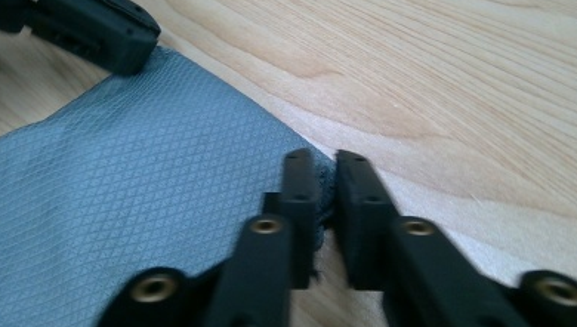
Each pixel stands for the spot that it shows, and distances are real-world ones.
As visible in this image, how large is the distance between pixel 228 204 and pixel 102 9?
96 millimetres

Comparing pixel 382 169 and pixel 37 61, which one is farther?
pixel 37 61

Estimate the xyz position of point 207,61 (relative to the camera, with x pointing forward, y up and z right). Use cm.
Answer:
(15.4, 4.9, -3.8)

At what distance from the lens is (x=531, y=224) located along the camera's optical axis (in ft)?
0.339

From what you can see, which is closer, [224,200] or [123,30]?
[224,200]

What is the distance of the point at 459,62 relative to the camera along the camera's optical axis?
0.463 feet

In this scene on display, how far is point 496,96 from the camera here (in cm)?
13.0

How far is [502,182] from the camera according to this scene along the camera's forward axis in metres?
0.111

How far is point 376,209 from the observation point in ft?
0.237

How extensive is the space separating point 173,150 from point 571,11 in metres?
0.193

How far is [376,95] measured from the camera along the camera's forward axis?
13.6cm

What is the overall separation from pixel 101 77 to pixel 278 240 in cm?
13.8

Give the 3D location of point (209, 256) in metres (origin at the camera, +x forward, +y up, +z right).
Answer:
(0.092, -0.027, -0.023)

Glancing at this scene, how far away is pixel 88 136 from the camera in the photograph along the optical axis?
11.0cm

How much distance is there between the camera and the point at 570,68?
134 millimetres

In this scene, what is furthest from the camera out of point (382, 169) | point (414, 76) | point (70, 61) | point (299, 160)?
point (70, 61)

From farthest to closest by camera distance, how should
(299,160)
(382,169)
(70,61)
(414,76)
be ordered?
1. (70,61)
2. (414,76)
3. (382,169)
4. (299,160)

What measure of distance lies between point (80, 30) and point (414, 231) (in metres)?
0.139

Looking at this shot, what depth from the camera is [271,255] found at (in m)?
0.061

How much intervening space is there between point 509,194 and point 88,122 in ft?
0.495

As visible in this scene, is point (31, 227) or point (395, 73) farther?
point (395, 73)

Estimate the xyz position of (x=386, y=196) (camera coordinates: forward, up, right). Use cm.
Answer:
(7.5, -0.8, 2.3)

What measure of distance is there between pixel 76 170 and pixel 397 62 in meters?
0.132
